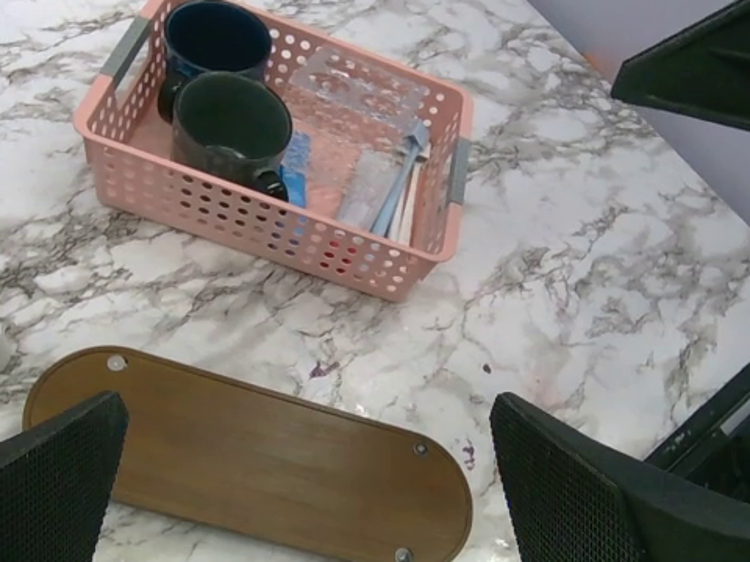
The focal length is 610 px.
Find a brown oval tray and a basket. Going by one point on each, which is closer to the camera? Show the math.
Brown oval tray: at (224, 453), depth ≈ 40.7 cm
Basket: at (136, 177), depth ≈ 45.6 cm
Compare the depths: 40.7 < 45.6
Answer: brown oval tray
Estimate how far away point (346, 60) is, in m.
0.557
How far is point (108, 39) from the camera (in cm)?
59.3
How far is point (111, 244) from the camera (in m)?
0.487
